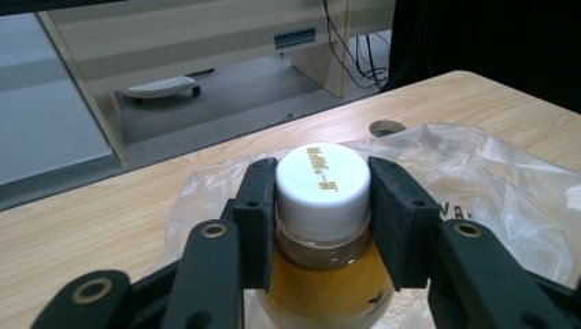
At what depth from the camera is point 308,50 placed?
5.815 feet

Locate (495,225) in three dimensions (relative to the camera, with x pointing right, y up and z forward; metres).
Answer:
(0.163, -0.049, 0.233)

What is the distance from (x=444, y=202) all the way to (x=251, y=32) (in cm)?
120.3

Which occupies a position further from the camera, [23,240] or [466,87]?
[466,87]

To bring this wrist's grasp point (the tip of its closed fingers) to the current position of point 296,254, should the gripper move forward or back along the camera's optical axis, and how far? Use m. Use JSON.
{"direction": "back", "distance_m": 0.027}

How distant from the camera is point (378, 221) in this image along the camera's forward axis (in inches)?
3.37

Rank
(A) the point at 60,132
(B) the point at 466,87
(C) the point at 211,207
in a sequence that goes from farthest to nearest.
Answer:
1. (A) the point at 60,132
2. (B) the point at 466,87
3. (C) the point at 211,207

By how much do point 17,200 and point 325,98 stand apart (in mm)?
1464

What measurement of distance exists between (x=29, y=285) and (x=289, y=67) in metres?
1.95

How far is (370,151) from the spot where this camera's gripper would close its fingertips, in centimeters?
14.8

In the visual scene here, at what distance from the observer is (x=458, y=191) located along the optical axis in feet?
0.85

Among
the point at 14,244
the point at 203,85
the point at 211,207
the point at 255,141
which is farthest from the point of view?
the point at 203,85

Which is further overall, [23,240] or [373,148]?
[23,240]

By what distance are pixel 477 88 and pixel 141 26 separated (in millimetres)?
1105

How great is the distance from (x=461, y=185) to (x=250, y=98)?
1565mm

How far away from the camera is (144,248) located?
269 millimetres

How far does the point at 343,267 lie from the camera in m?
0.08

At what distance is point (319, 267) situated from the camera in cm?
8.3

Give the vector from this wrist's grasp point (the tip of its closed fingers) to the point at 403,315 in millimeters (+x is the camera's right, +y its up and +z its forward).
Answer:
(70, -102, 97)

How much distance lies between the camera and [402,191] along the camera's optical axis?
0.08m

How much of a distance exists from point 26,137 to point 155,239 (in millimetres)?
1194

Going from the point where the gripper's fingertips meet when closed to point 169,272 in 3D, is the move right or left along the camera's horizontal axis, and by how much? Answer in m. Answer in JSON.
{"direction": "left", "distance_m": 0.038}

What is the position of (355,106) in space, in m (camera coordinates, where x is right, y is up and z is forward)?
(0.100, 0.087, 0.448)

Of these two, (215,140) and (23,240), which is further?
(215,140)

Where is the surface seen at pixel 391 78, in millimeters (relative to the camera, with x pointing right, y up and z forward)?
(486, 405, 1411)

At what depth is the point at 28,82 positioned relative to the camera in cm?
100.4

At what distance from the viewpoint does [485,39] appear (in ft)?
4.07
